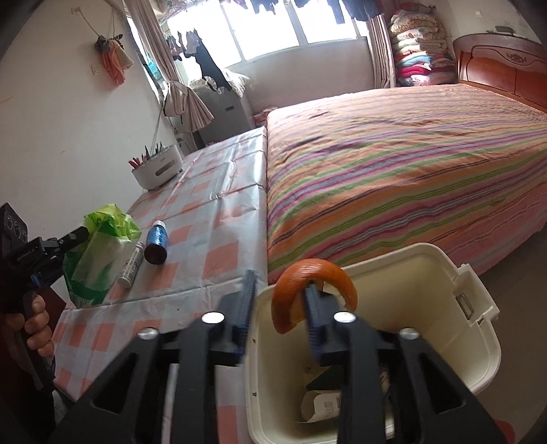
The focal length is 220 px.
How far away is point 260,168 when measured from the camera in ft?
1.767

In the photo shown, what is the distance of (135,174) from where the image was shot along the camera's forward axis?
0.716 meters

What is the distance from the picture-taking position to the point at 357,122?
0.591 meters

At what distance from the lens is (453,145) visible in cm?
32.6

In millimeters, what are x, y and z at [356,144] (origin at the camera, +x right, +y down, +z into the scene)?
(184, -174, 438)

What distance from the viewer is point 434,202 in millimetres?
287

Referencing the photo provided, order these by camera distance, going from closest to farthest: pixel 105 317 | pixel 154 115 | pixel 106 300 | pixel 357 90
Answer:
1. pixel 105 317
2. pixel 106 300
3. pixel 154 115
4. pixel 357 90

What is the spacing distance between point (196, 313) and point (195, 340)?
0.625 feet

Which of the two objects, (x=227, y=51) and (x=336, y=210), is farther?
(x=227, y=51)

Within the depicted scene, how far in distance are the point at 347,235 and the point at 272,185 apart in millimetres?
218

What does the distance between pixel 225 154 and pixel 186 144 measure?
1.233m

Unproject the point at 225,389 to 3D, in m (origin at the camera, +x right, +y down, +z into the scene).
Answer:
(-0.043, 0.148, 0.145)

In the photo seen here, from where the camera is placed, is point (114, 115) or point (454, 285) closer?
point (454, 285)

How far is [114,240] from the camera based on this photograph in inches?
6.04

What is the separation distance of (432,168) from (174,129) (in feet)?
6.100

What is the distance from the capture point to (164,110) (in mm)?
1451

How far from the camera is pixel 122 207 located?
2.976 ft

